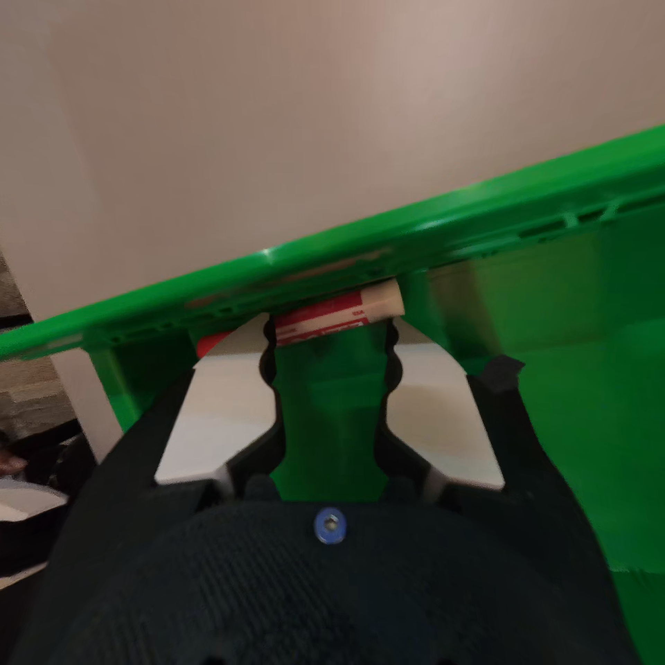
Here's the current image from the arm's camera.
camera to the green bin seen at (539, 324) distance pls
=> Roughly 0.132 m.
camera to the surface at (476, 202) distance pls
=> Roughly 0.043 m.
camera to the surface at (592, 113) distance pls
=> Roughly 0.113 m.
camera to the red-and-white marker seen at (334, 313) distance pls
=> Roughly 0.133 m.
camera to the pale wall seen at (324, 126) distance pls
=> Roughly 0.136 m.
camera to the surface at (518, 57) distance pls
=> Roughly 0.114 m.
